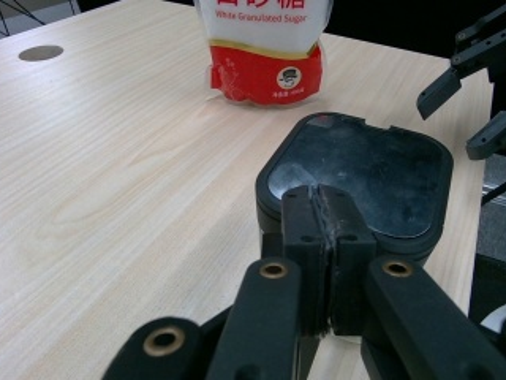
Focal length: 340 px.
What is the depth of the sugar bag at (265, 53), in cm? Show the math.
True span ≈ 10.1 cm
Edge pixels: (211, 53), (321, 53)
Span in the image = 321 − 211 = 110 px
Distance = focal length × true span ÷ span in the image = 340 × 10.1 ÷ 110 = 31.2 cm
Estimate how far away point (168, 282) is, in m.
0.20
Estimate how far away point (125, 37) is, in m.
0.47
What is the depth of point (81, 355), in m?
0.17
